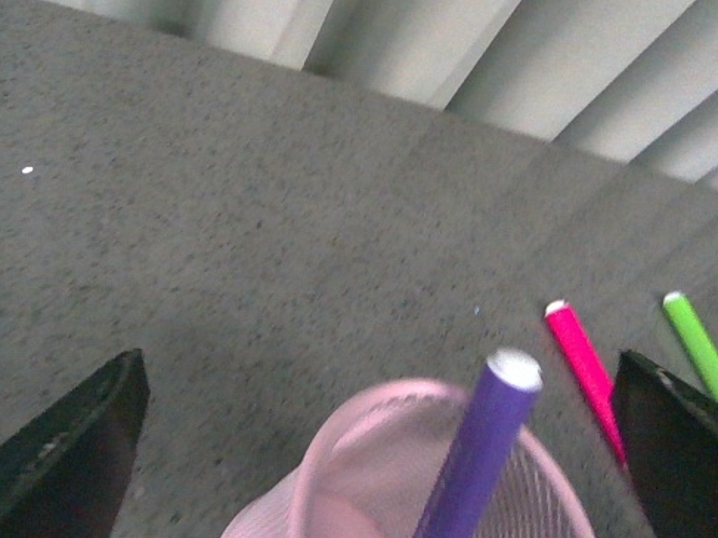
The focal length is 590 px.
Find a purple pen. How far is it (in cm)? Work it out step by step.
Pixel: (510, 382)
Edges: (442, 468), (492, 490)
Span in pixels = √((492 - 442)² + (490 - 468)²) = 55 px
Actual span ≈ 1.1 cm
Depth = focal length × actual span / span in pixels = 590 × 1.1 / 55 = 11.8 cm
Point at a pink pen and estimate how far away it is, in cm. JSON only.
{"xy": [596, 383], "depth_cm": 34.3}
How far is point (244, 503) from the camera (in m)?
0.221
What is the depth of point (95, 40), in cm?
34.8
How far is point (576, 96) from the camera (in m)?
0.503
